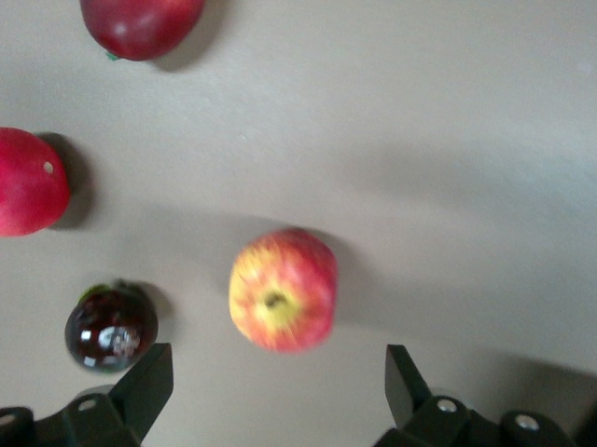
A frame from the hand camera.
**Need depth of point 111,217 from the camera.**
277 mm

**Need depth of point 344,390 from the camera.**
284 mm

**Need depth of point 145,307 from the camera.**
267 mm

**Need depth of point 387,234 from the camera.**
249 mm

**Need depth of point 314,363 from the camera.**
282 mm

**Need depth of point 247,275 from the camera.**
202 mm

